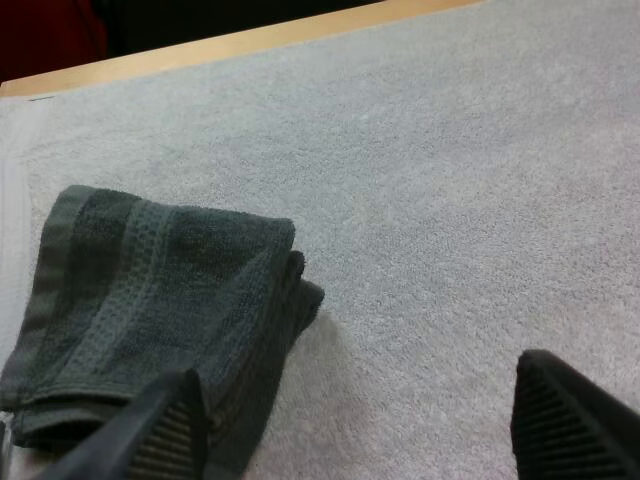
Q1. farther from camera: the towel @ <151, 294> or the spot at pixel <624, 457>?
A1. the towel @ <151, 294>

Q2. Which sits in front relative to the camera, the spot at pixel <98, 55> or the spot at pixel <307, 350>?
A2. the spot at pixel <307, 350>

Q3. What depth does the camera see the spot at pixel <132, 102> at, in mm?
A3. 609 millimeters

